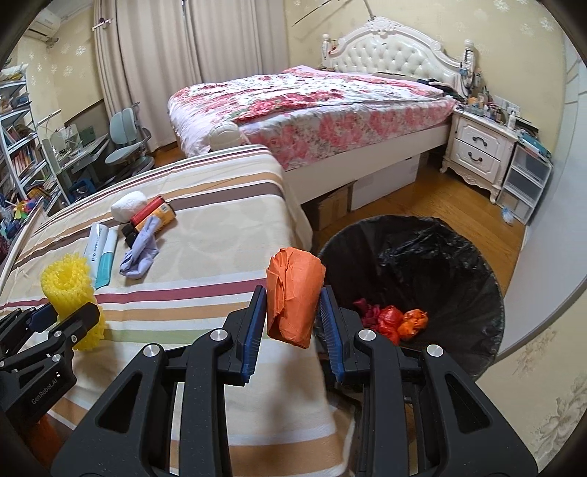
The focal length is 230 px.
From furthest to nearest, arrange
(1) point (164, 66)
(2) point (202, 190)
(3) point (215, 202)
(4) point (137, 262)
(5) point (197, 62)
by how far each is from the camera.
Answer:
(5) point (197, 62) > (1) point (164, 66) > (2) point (202, 190) > (3) point (215, 202) > (4) point (137, 262)

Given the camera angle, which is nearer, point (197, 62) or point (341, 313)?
point (341, 313)

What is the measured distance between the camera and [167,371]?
0.060m

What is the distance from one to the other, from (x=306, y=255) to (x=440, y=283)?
292 mm

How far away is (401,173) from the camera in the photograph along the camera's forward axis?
1.242 meters

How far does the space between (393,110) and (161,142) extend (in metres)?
2.627

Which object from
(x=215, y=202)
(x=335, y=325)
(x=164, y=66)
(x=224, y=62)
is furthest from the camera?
(x=224, y=62)

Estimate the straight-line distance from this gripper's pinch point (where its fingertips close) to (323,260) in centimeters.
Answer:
15.5

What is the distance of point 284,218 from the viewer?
245 mm

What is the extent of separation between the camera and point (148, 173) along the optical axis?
1.274 feet

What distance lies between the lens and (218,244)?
0.214 meters

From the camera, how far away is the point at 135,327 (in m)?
0.147

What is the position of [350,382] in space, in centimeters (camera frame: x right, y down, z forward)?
(1.9, 5.0, 6.4)

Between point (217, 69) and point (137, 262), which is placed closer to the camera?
point (137, 262)

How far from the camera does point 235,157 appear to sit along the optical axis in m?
0.371

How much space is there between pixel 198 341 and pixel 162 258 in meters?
0.167

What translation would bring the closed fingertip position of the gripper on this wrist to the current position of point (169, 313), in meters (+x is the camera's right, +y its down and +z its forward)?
(-0.104, 0.026, 0.029)

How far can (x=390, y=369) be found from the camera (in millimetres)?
58

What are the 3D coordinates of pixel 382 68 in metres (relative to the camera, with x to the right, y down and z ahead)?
(0.880, -1.696, 1.676)

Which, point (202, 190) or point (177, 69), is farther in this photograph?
point (177, 69)

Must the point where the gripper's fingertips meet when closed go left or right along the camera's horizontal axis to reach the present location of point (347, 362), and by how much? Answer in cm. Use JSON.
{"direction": "right", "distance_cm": 1.7}

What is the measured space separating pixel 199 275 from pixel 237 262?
37 millimetres

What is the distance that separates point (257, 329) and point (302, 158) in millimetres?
746

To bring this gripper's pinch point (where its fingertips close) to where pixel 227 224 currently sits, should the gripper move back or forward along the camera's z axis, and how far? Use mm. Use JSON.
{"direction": "forward", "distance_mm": 107}

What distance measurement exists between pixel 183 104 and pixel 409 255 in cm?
150.9

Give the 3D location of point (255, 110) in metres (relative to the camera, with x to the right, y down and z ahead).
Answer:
(-0.124, -0.404, 0.634)

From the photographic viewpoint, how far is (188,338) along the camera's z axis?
0.470 feet
